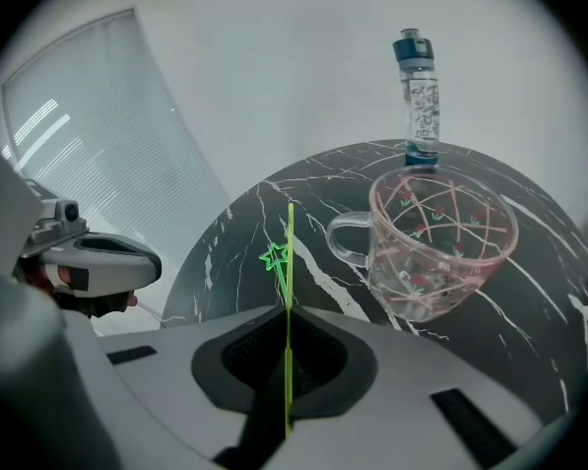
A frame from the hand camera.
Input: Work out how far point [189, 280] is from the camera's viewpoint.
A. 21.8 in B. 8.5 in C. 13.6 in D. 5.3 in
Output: B
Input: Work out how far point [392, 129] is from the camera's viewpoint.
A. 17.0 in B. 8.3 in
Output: A
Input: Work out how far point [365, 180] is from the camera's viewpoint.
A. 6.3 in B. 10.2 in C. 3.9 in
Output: B
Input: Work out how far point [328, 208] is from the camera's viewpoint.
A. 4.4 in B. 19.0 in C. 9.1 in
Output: C
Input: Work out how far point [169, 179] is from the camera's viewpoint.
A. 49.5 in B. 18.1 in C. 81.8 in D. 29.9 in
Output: D
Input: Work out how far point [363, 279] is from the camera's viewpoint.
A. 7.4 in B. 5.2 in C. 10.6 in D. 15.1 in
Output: B
